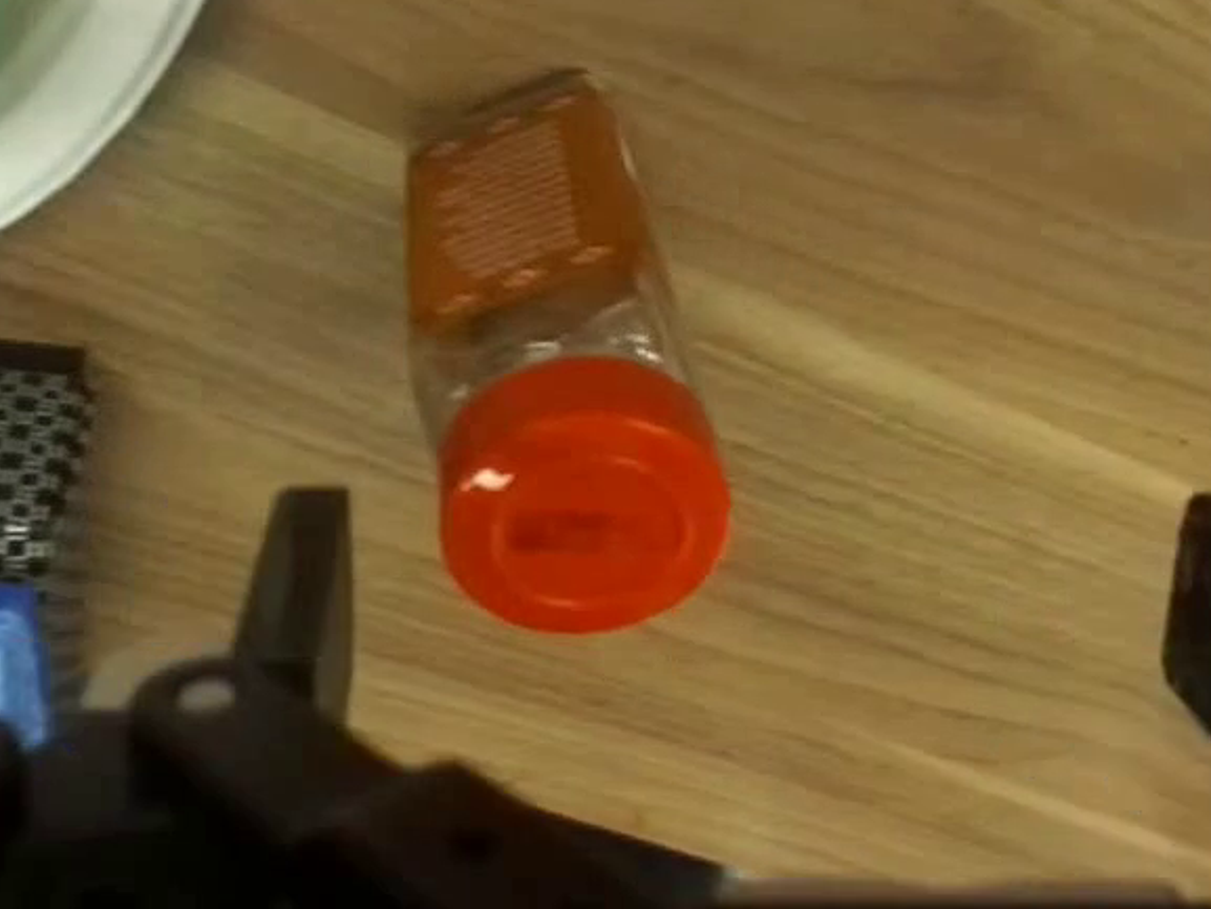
> Measure the width of the red cap from the image. Tell me briefly.
Roughly 41 millimetres.
